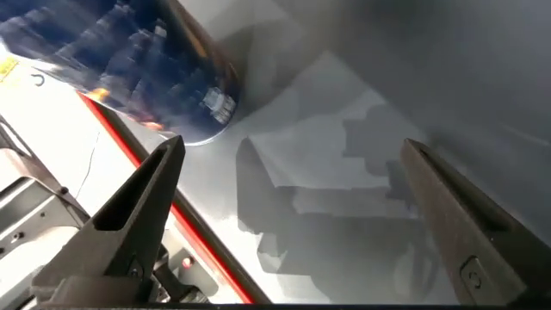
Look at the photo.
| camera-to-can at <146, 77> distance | 11.1 centimetres |
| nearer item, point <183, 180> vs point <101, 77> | point <101, 77> |
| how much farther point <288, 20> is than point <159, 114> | 6.6 centimetres |
